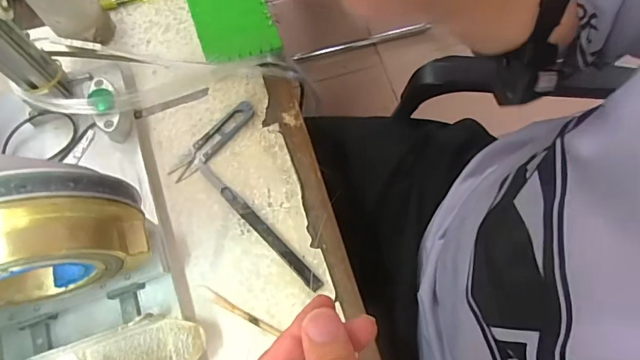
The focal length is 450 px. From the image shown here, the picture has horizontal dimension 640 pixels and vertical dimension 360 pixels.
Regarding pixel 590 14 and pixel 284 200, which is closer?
pixel 590 14

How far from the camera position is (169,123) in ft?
1.47

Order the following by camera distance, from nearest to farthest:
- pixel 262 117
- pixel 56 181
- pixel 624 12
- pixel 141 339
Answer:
pixel 56 181 → pixel 624 12 → pixel 141 339 → pixel 262 117

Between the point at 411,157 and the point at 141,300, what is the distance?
337 mm

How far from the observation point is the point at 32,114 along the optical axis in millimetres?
413

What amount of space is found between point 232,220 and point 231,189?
2.8cm

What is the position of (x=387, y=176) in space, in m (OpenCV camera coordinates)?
(0.082, -0.004, 0.542)

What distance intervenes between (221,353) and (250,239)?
0.10 metres

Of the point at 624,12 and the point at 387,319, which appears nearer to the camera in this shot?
the point at 624,12

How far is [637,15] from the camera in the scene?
1.005 ft

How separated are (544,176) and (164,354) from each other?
320mm

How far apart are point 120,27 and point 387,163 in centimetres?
34.0

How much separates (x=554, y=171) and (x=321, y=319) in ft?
0.69

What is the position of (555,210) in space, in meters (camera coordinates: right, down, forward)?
(0.162, 0.021, 0.307)

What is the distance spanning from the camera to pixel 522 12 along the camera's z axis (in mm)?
331

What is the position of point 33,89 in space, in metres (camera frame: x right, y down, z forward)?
(-0.248, -0.078, 0.387)

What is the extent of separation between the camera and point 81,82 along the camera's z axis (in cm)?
43.9

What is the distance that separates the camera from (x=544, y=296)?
11.70 inches

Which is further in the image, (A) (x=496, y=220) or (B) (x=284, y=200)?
(B) (x=284, y=200)

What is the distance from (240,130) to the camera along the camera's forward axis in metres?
0.44

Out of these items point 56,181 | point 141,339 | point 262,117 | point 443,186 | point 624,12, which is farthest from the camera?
point 443,186

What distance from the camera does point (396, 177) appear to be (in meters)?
0.54

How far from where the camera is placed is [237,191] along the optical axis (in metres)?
0.42
